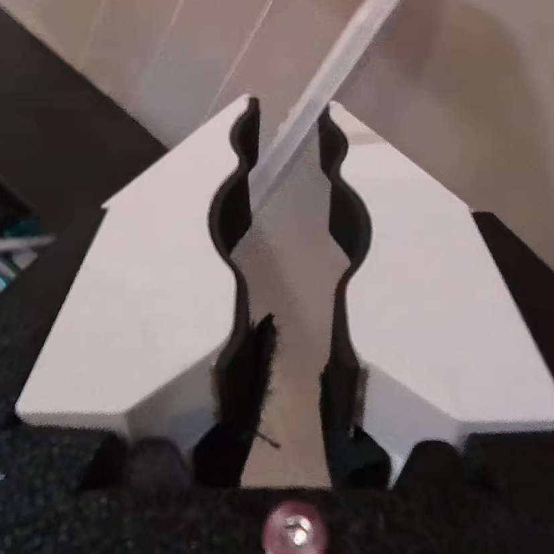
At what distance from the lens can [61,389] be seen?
7.1 cm

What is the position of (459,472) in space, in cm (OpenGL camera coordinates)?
(2.0, -2.0, -6.5)

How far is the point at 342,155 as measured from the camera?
11.3 centimetres

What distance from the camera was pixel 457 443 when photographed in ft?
0.228

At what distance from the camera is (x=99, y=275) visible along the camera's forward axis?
84 mm

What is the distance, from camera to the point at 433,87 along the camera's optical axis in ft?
0.610

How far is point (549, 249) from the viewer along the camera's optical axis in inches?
3.44

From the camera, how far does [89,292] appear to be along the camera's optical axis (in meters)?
0.082

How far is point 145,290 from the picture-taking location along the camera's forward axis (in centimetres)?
8.2

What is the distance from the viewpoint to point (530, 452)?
6.6 centimetres

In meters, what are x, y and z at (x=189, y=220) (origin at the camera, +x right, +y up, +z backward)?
(-0.015, 0.011, -0.094)

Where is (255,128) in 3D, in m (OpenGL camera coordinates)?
(-0.005, 0.036, -0.123)
